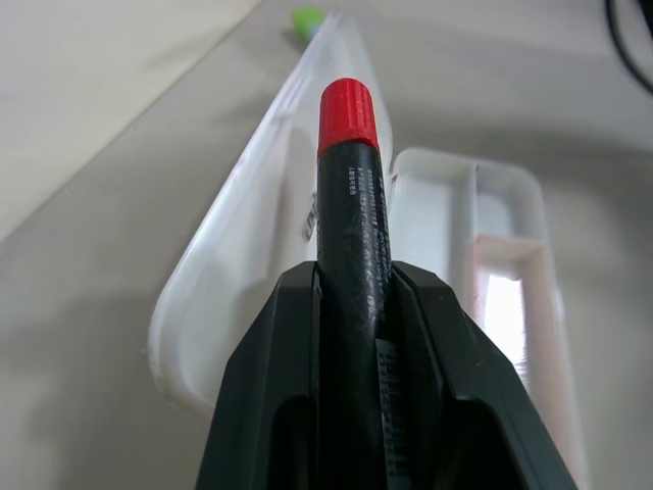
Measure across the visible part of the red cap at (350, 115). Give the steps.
Actual size ≈ 1.6 cm
Endpoints: (320, 119), (373, 113)
Size in the image = √((373 − 320)² + (119 − 113)²) = 53 px
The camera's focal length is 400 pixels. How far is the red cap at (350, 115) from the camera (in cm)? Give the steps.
Distance = focal length × actual size / size in the image = 400 × 1.6 / 53 = 12.1 cm
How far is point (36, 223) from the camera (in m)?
0.247
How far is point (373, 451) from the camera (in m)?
0.065
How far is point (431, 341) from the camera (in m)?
0.063
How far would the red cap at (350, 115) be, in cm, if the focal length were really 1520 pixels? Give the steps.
Distance = focal length × actual size / size in the image = 1520 × 1.6 / 53 = 45.9 cm
